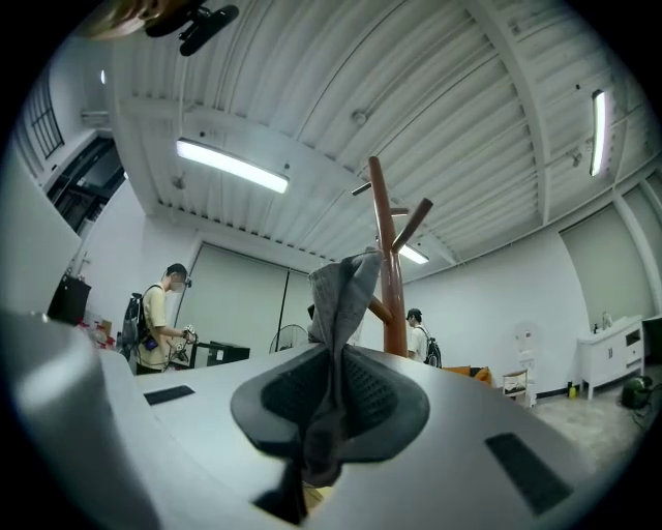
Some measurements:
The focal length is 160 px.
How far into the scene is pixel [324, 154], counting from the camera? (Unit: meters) 1.754 m
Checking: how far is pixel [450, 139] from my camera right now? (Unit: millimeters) 1304 mm
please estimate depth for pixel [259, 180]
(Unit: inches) 64.6 in
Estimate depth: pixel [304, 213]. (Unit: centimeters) 276.3 cm
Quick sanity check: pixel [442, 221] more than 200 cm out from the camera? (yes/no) yes
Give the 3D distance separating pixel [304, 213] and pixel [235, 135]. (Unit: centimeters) 165.4 cm
